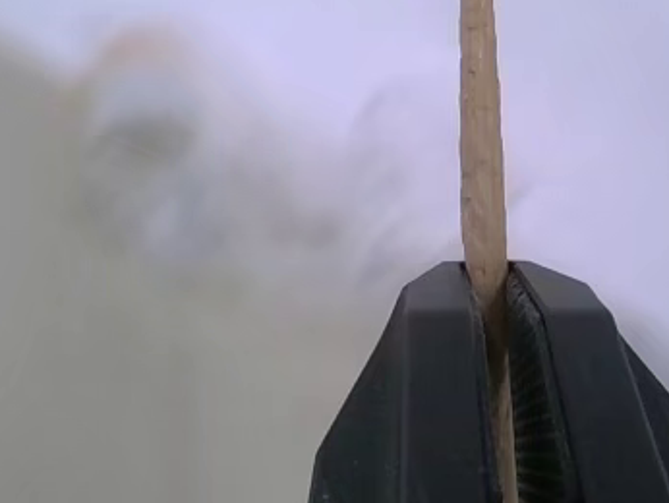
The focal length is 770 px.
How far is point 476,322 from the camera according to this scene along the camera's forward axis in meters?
0.075

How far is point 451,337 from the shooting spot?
0.238ft

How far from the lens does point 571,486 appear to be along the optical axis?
0.199 ft

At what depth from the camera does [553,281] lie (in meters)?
0.084

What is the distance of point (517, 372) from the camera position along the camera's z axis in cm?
8.0

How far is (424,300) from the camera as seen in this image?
0.260ft

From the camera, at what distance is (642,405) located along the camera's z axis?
0.066 metres

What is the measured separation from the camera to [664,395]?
0.223 feet

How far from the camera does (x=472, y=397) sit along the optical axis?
0.216ft
